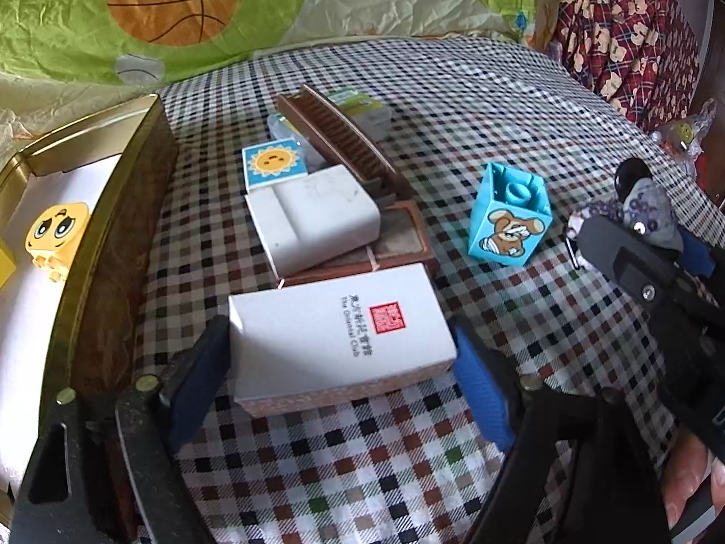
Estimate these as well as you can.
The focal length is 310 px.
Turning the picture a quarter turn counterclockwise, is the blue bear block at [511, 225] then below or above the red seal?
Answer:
Above
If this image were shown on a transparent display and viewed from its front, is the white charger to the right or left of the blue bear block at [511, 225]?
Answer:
Left
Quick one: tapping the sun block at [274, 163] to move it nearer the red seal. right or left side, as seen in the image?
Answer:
Left
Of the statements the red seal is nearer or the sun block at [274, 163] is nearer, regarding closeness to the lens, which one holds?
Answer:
The red seal is nearer
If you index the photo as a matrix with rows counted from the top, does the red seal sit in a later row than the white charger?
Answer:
Yes
